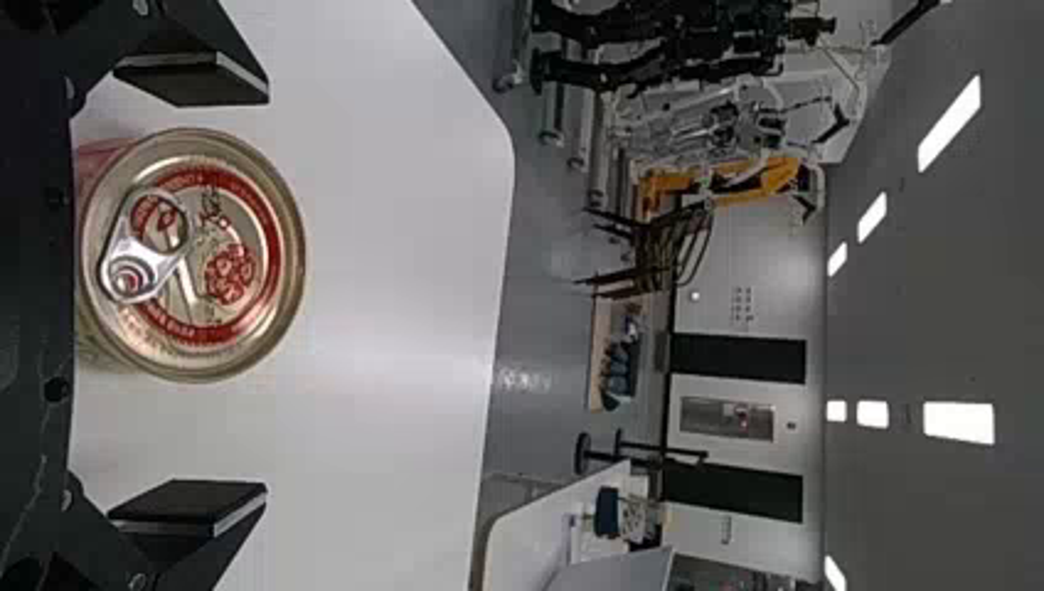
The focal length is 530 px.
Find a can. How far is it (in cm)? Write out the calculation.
Location: (195, 252)
Edges: (192, 129), (192, 380)
Size in pixels = 380 − 129 = 251 px
Actual size ≈ 7.5 cm
Depth = focal length × actual size / size in pixels = 530 × 7.5 / 251 = 15.8 cm
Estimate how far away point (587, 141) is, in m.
3.649
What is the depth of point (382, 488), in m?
0.323
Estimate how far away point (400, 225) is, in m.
0.334
